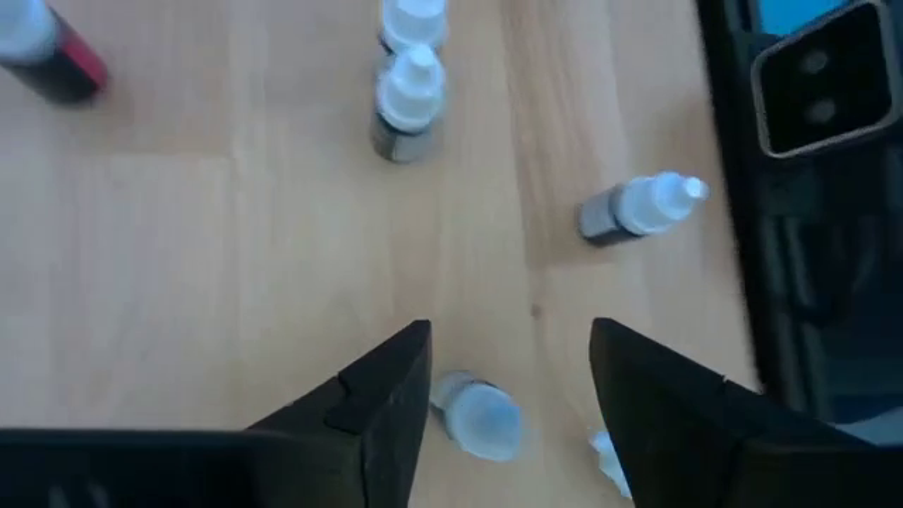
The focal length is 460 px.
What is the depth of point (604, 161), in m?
0.185
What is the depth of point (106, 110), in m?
0.139
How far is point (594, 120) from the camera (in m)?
0.187
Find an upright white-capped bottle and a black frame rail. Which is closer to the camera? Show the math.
Upright white-capped bottle: pixel (477, 421), depth ≈ 12.3 cm
Black frame rail: pixel (804, 282), depth ≈ 18.8 cm
Depths: 12.3 < 18.8
Closer to the camera: upright white-capped bottle
